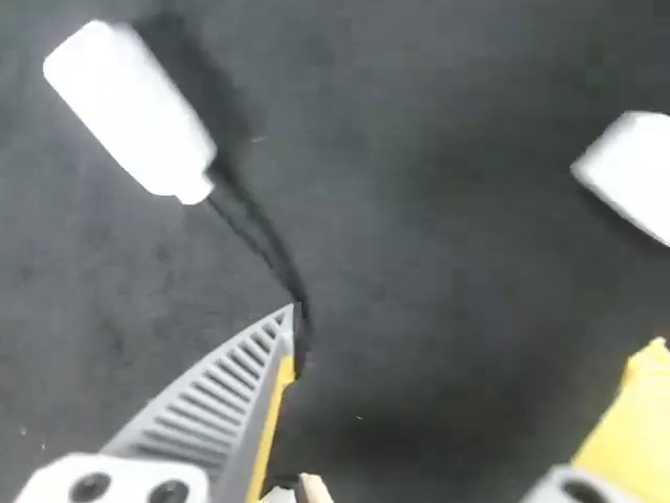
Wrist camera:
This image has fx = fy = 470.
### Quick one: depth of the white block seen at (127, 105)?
139 mm.

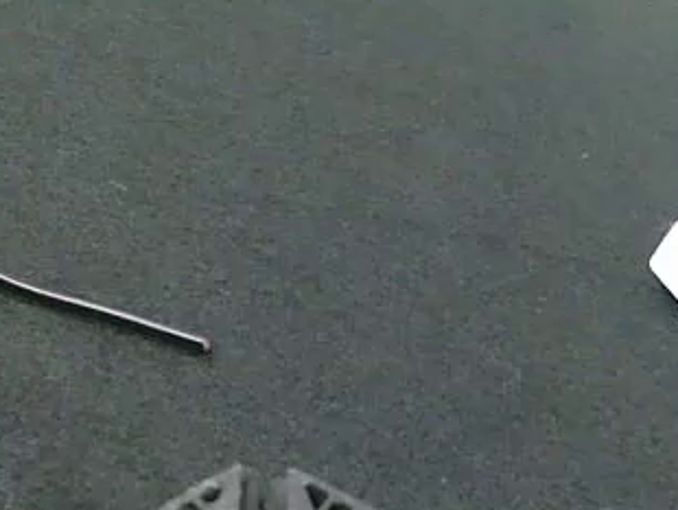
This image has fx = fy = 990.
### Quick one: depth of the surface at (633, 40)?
379 mm.

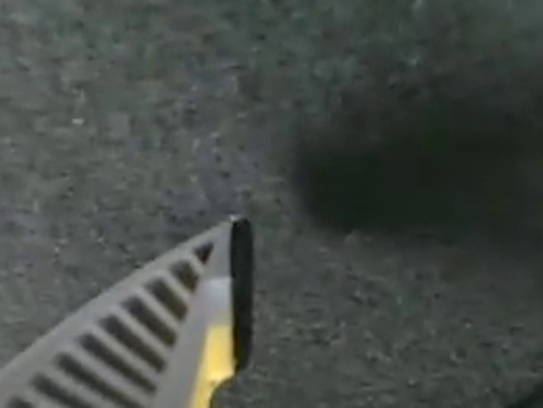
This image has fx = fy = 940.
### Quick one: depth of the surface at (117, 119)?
124 mm.

